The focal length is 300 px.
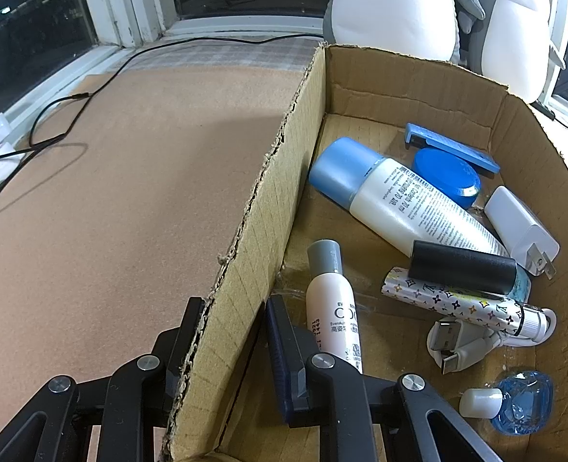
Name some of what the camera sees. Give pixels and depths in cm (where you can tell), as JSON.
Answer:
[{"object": "small white bottle", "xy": [331, 309], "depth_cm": 11.1}, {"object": "patterned tube", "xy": [462, 302], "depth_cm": 10.6}, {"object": "blue cap", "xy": [344, 171], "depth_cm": 15.3}, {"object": "blue lid", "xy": [445, 168], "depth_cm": 17.0}, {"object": "white plug", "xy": [522, 231]}, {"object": "box", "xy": [244, 246], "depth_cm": 8.9}]

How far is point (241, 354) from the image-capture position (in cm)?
10.1

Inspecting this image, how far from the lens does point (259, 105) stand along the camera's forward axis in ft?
0.82

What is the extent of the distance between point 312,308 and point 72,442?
95 millimetres

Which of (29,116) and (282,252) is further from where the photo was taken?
(29,116)

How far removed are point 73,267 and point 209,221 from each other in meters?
0.09

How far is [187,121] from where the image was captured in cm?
23.8

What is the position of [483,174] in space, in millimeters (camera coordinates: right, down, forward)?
(151, -41, 184)

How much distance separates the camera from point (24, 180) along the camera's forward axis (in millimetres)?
197

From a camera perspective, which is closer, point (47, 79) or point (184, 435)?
point (184, 435)

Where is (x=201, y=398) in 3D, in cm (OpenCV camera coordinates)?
(-2.1, 4.5, 6.9)

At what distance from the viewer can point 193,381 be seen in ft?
0.21

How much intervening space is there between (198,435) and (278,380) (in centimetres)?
2.9

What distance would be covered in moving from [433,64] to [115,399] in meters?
0.27

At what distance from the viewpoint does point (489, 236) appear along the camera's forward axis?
132mm

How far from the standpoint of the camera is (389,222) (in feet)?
0.46

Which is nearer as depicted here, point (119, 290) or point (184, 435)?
point (184, 435)

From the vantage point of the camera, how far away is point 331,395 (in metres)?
0.07
